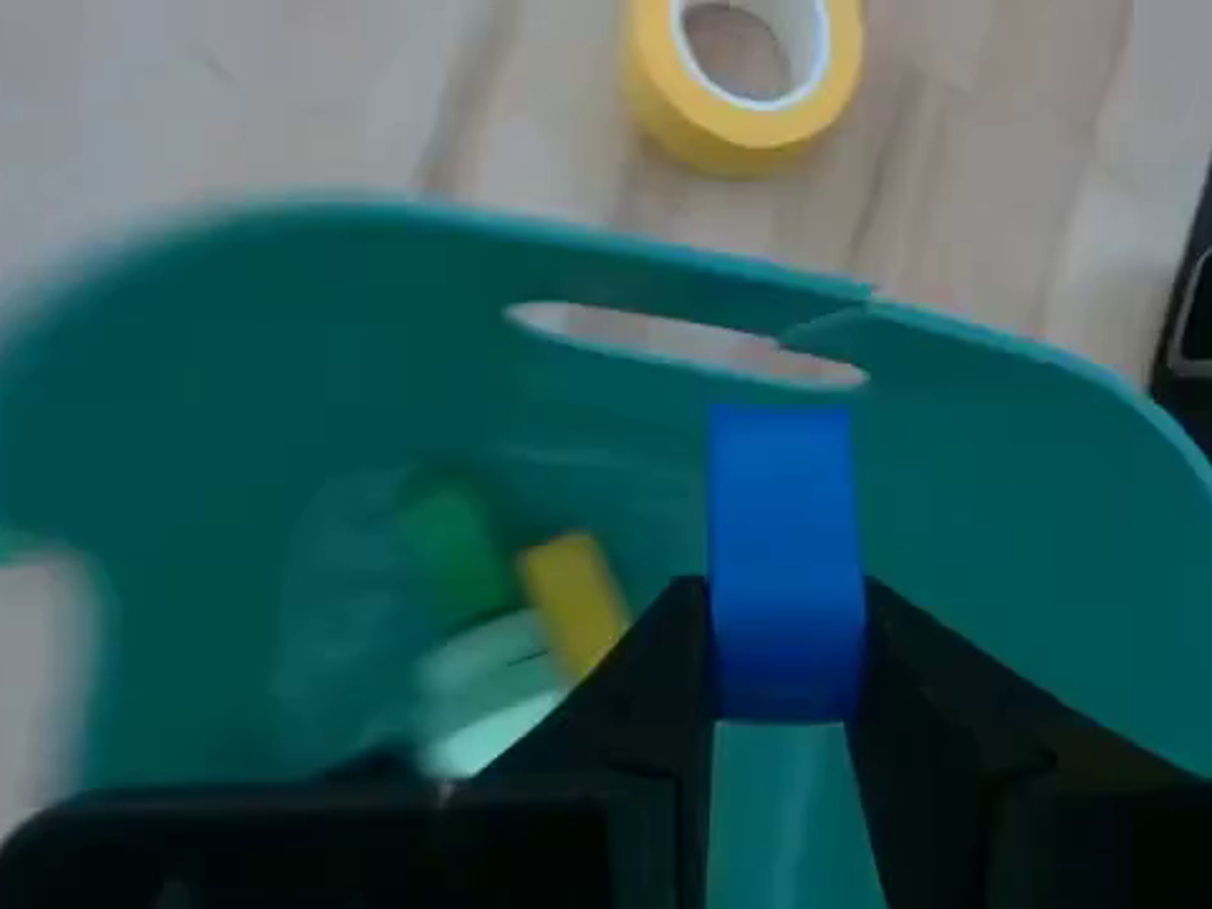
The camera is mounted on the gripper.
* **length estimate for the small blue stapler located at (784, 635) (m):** 0.038
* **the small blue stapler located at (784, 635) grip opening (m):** 0.017
